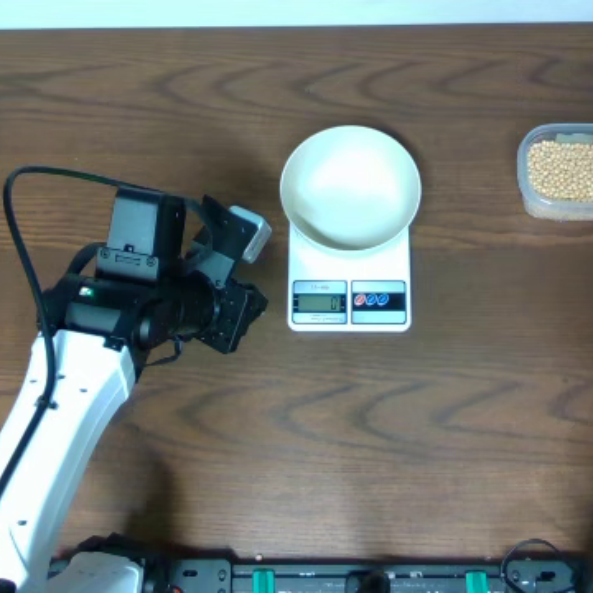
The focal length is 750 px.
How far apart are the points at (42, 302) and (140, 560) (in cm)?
27.7
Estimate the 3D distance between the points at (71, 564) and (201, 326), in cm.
23.7
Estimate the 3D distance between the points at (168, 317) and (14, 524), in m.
0.206
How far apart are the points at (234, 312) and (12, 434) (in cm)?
25.8
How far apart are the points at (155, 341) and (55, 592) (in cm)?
20.6
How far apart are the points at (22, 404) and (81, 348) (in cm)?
5.3
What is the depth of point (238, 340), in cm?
69.6
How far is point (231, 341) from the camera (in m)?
0.689
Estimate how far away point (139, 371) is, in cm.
56.1
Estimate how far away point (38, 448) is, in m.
0.461
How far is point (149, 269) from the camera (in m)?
0.589
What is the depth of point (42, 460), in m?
0.458
